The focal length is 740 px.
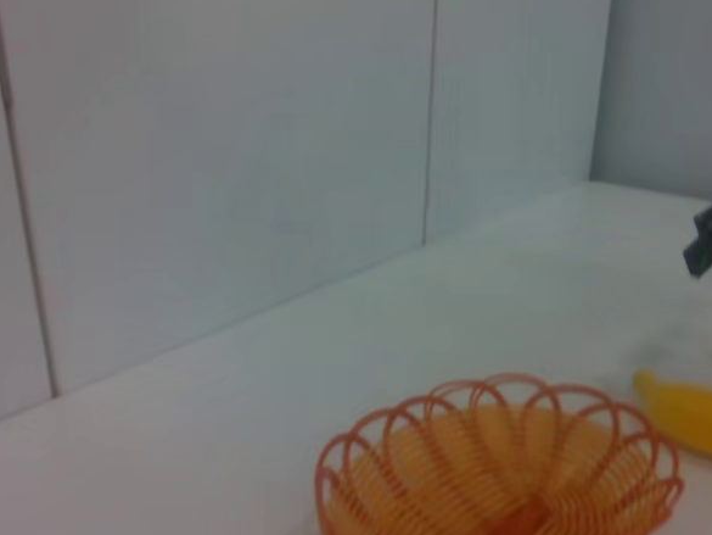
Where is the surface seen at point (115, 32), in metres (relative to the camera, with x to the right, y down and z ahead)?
(-0.135, -0.132, 0.416)

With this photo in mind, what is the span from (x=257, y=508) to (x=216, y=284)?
199 millimetres

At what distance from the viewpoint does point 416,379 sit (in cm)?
48.7

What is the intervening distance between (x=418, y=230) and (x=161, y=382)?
1.010 feet

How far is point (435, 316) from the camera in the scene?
0.58 m

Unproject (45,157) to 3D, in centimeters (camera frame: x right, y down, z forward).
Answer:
(-17.1, -6.0, 40.7)

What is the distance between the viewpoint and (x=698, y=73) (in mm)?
868

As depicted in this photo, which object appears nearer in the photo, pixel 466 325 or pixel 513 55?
pixel 466 325

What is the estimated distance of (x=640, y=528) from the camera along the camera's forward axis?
0.31 metres

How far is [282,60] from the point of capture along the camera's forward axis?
1.689 feet

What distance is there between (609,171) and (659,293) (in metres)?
0.38

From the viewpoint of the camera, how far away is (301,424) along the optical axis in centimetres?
43.6

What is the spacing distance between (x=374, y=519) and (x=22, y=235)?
24.7 centimetres

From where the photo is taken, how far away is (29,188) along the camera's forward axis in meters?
0.41

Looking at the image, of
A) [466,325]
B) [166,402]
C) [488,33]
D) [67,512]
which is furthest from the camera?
[488,33]

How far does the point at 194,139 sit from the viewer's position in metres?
0.48

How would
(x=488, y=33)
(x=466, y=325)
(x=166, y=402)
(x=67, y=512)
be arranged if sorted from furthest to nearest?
(x=488, y=33)
(x=466, y=325)
(x=166, y=402)
(x=67, y=512)

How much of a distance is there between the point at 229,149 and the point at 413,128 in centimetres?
20.6

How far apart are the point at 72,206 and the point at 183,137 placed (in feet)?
0.28

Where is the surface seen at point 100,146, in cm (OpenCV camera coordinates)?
(-14.8, -7.0, 42.9)

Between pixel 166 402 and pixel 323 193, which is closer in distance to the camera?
pixel 166 402

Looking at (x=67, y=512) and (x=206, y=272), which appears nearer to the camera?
(x=67, y=512)

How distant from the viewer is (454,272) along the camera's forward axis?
66.1cm
